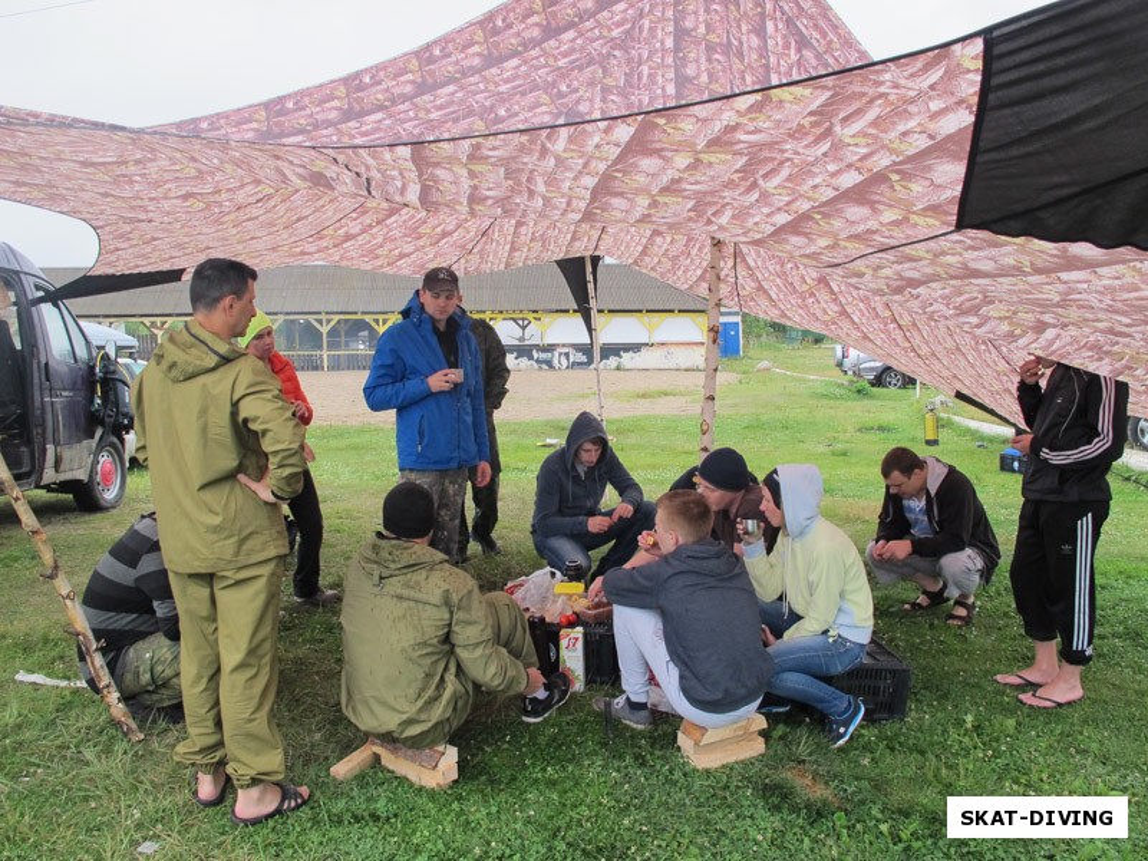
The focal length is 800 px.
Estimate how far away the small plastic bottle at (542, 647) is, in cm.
356.0
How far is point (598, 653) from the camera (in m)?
3.637
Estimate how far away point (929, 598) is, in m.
4.729
